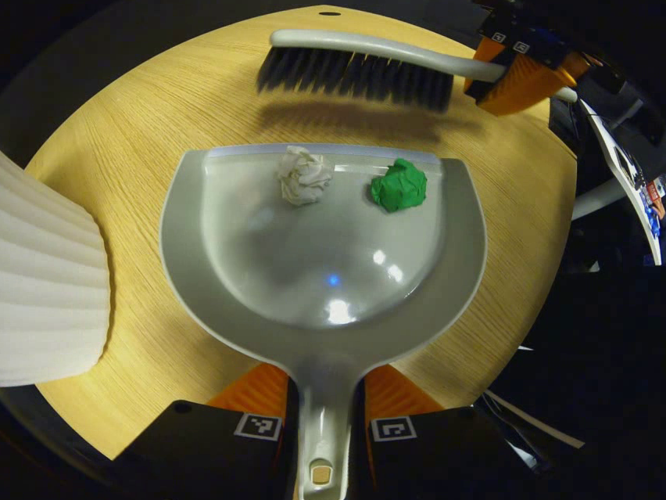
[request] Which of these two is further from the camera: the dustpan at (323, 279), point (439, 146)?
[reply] point (439, 146)
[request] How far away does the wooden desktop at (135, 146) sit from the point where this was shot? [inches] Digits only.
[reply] 7.1
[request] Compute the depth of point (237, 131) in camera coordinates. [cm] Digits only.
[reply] 19.7
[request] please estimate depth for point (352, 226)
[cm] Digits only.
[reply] 17.0
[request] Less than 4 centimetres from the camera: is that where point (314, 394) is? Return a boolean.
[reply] False
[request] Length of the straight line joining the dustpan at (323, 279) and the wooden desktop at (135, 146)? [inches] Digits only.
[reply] 9.8
